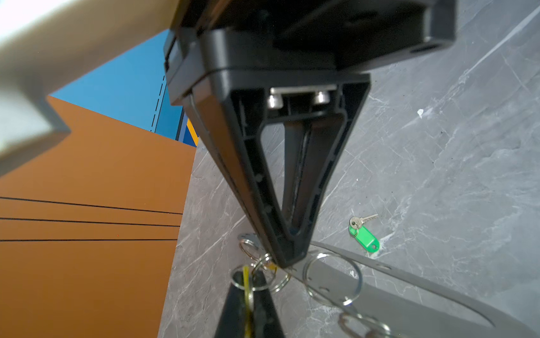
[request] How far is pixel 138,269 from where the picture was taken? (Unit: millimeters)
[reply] approx. 556 millimeters
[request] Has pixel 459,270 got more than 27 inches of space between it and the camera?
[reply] no
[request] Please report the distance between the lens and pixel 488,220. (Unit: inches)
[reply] approx. 11.1 inches
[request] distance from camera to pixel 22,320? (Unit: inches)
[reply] approx. 15.2 inches
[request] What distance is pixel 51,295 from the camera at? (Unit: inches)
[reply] approx. 16.4 inches
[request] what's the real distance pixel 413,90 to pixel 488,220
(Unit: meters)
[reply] approx. 0.187 meters
